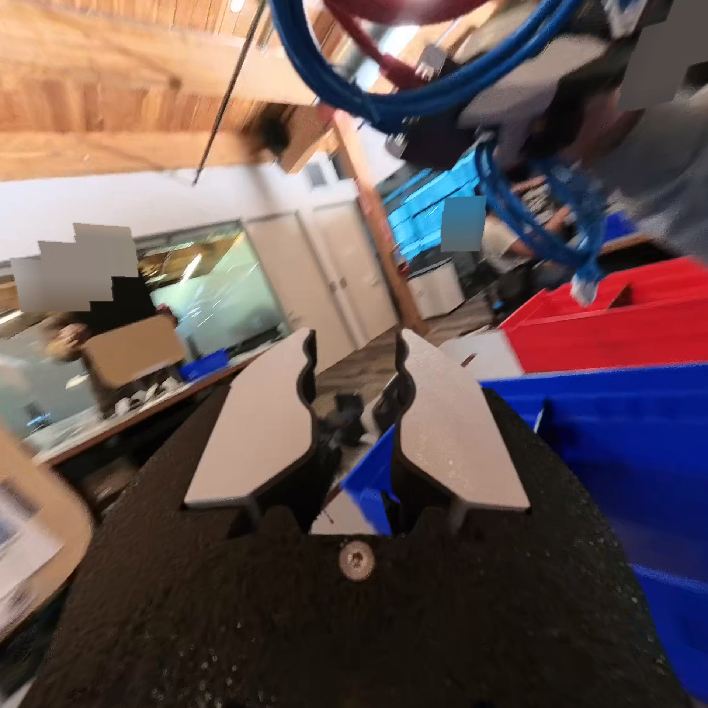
From the look of it, pixel (x=164, y=220) is 11.3 ft from the camera.
From the lens, pixel (x=169, y=554) is about 0.2 ft away.
The distance of pixel (x=440, y=294) from pixel (x=465, y=496) is about 16.0 ft.
In this image, pixel (x=440, y=294) is behind pixel (x=465, y=496) by roughly 15.1 ft.
Measured point to point, pixel (x=88, y=361) and pixel (x=169, y=554) are 6.0 ft apart.
Looking at pixel (x=88, y=361) and pixel (x=555, y=199), the camera sits closer to pixel (x=88, y=361).
The range from the camera to pixel (x=281, y=230) is 14.5 ft.
The vector from pixel (x=164, y=220) to pixel (x=555, y=199) has a length of 12.8 ft.
